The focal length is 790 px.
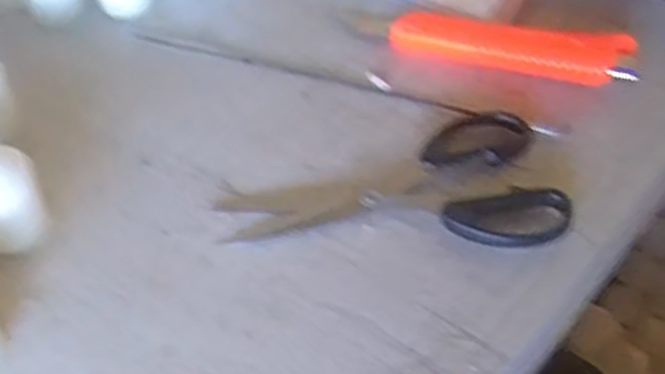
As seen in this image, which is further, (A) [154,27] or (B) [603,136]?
(A) [154,27]

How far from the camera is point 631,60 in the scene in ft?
1.458

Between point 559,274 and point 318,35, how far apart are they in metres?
0.210

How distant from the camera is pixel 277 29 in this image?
49.2 centimetres

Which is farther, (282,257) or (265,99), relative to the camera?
(265,99)

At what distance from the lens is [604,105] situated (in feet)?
1.450

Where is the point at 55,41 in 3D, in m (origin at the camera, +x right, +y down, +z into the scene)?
(-0.168, -0.088, 0.474)

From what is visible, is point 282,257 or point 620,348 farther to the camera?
point 620,348

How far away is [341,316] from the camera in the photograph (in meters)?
0.352

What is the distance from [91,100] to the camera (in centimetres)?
44.0

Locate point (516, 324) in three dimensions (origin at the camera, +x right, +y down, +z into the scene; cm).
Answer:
(8.3, 6.2, 35.7)

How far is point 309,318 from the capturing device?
0.351 metres

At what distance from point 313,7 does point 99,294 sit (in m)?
0.242

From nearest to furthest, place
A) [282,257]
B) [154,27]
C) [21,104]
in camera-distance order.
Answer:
[282,257] → [21,104] → [154,27]

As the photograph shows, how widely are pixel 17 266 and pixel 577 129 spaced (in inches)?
11.64

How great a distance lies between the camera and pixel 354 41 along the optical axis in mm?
482

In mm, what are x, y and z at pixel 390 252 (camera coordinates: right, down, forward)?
(28, 31, 377)

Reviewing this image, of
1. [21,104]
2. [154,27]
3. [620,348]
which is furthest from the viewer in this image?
[620,348]

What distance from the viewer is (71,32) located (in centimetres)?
48.1

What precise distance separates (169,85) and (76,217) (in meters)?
0.104

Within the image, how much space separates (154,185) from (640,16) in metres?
0.306

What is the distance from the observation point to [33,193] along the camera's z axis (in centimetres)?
36.2

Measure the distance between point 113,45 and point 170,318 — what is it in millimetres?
199
